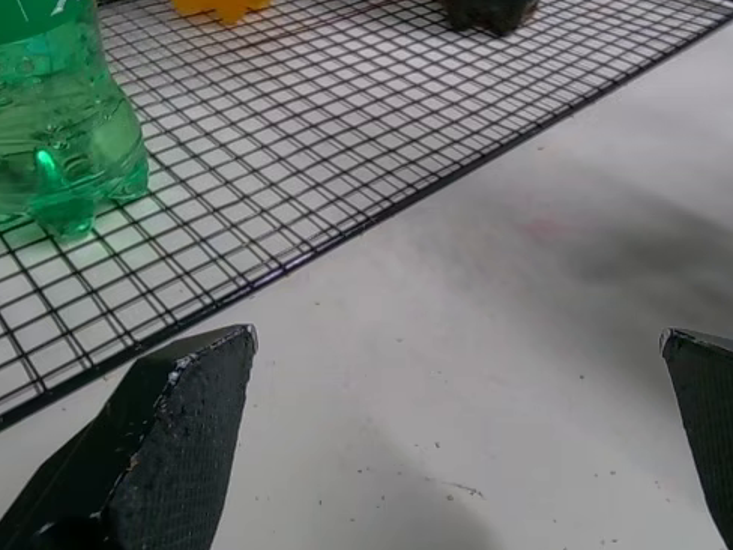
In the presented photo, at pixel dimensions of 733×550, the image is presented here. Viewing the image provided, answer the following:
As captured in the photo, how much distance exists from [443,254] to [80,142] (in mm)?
124

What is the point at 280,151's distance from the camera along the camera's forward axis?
9.93 inches

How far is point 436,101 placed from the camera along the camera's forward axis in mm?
282

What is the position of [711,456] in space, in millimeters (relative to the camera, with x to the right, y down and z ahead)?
(51, 27, 83)

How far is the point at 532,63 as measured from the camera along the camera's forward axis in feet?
1.017

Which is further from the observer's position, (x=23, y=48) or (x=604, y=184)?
(x=604, y=184)

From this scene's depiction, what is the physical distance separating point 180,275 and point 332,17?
22.3 cm

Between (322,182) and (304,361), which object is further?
(322,182)

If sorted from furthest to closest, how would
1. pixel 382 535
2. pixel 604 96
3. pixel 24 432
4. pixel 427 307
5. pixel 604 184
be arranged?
pixel 604 96
pixel 604 184
pixel 427 307
pixel 24 432
pixel 382 535

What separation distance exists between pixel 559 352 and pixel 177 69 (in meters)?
0.242

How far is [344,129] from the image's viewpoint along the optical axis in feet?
0.863

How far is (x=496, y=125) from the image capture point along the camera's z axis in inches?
10.43

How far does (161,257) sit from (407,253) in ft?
0.273

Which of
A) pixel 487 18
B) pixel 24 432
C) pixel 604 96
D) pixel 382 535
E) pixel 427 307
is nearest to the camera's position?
pixel 382 535

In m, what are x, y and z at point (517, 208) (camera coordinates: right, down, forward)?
(0.056, -0.025, 0.218)

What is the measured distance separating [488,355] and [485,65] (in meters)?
0.196

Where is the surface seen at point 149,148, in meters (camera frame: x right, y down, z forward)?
(-0.091, -0.053, 0.257)

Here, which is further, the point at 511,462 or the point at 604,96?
the point at 604,96

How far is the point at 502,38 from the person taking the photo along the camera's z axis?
13.14 inches

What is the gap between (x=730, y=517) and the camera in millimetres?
78

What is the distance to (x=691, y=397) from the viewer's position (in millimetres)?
90

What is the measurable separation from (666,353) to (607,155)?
0.545 feet

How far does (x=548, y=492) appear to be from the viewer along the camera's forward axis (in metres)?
0.135
